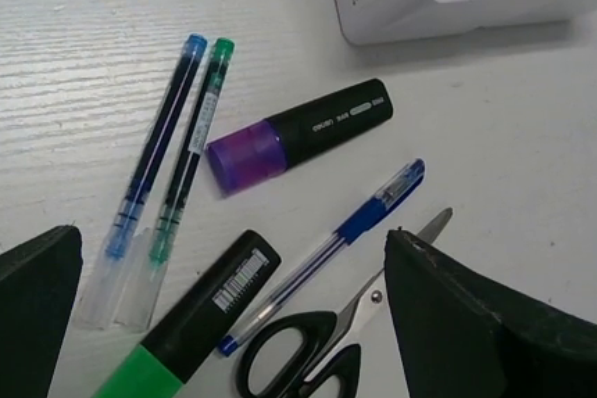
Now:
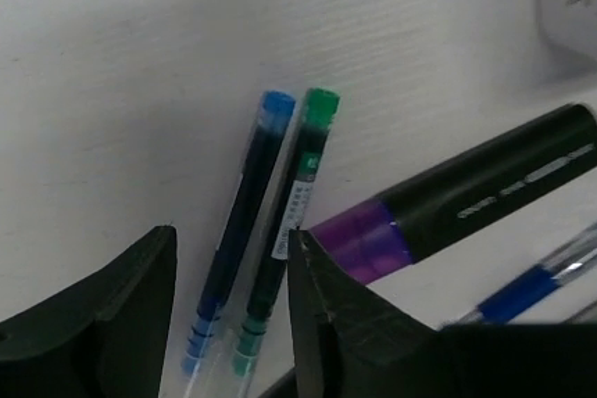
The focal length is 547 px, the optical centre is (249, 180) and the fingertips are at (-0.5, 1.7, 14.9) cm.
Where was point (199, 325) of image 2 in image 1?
[125, 207]
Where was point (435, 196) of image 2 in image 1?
[298, 117]
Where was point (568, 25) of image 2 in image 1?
[357, 16]
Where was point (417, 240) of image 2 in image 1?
[290, 148]
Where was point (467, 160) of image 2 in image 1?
[315, 103]
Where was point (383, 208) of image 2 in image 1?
[268, 124]
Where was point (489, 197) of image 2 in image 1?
[329, 119]
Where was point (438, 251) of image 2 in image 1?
[303, 162]
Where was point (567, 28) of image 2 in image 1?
[357, 19]
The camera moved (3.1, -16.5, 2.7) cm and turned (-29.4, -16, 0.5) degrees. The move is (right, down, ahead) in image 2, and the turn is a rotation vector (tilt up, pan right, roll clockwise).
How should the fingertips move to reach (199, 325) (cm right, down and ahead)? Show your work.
Same point in image 1: (125, 207)
Lens distortion: small
With the camera's turn undone = (125, 207) rotated by (29.4, 16, -0.5) degrees = (277, -92)
Shift in y = -92 - 325 = -417 px
Pixels from centre = -92 - 180 = -272 px
Depth = (focal length × move down - pixels from centre × move ahead) / shift = (547 × (-16.5) - (-272) × 2.7) / (-417) = (-9025.5 - (-734.4)) / (-417) = -8291.1 / (-417) = 19.9 cm
Right of the camera = (x - centre x) × depth / focal length = (199 - 249) × 19.9 / 547 = -1.8 cm
Down from the camera = (y - centre y) × depth / focal length = (325 - 180) × 19.9 / 547 = 5.3 cm
From the fingertips = (right, down, depth) - fingertips = (-1.8, 5.3, 19.9) - (-0.5, 1.7, 14.9) = (-1.3, 3.6, 5.0) cm
If I closed now, would that point be between the fingertips? no
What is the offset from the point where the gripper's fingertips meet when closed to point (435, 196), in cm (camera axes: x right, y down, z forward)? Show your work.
Same point in image 1: (298, 117)
Lens distortion: small
With the camera's turn undone = (298, 117) rotated by (29.4, 16, -0.5) degrees = (494, -241)
Shift in y = -241 - 196 = -437 px
Pixels from centre = -241 - 180 = -421 px
Depth = (focal length × move down - pixels from centre × move ahead) / shift = (547 × (-16.5) - (-421) × 2.7) / (-437) = (-9025.5 - (-1136.7)) / (-437) = -7888.8 / (-437) = 18.1 cm
Right of the camera = (x - centre x) × depth / focal length = (435 - 249) × 18.1 / 547 = 6.2 cm
Down from the camera = (y - centre y) × depth / focal length = (196 - 180) × 18.1 / 547 = 0.5 cm
From the fingertips = (right, down, depth) - fingertips = (6.2, 0.5, 18.1) - (-0.5, 1.7, 14.9) = (6.7, -1.2, 3.2) cm
If I closed now, would that point be between the fingertips? no
